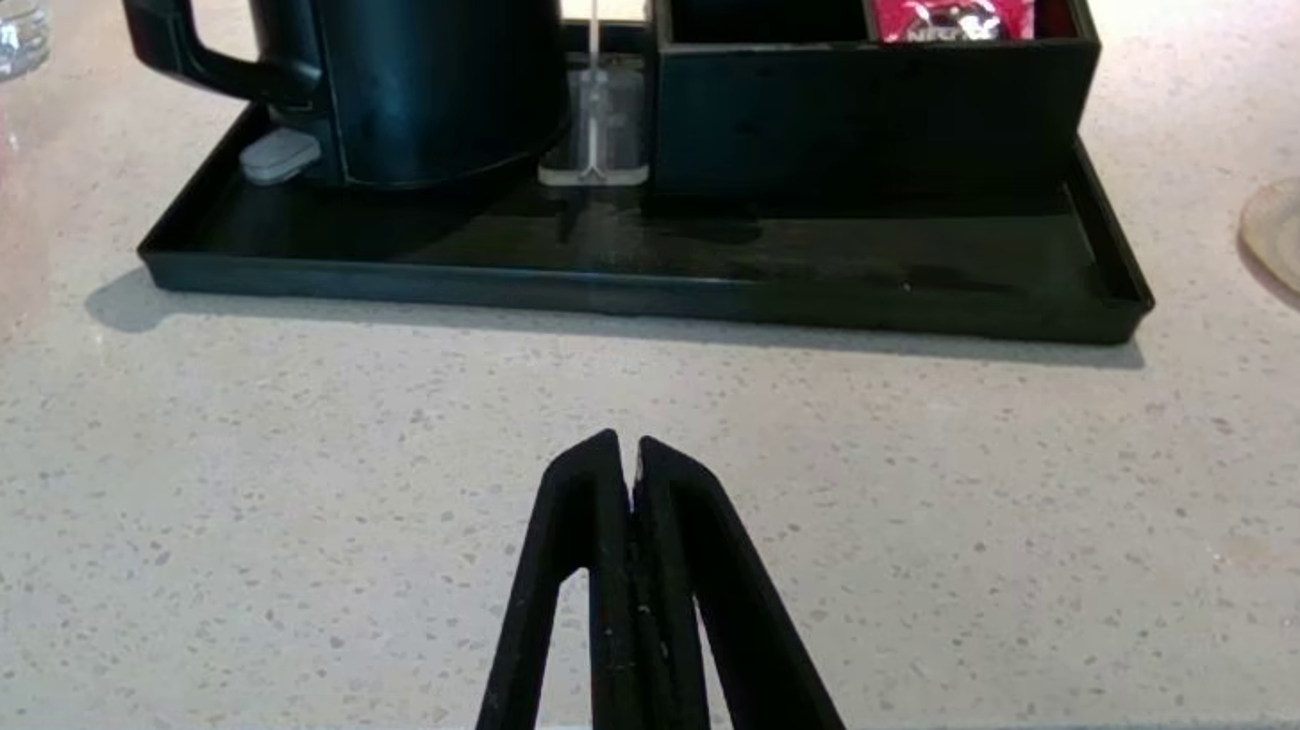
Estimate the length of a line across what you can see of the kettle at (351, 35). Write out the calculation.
Actual span ~ 16.7 cm
Edges: (131, 35), (561, 35)
Span in the image = 561 - 131 = 430 px
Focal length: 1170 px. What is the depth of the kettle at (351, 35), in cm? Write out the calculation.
Distance from the camera = focal length * actual span / span in the image = 1170 * 16.7 / 430 = 45.4 cm
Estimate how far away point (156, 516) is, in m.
0.36
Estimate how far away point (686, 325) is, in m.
0.42
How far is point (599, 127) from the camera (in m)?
0.49
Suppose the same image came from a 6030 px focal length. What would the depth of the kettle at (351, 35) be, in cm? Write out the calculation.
Distance from the camera = focal length * actual span / span in the image = 6030 * 16.7 / 430 = 234.2 cm
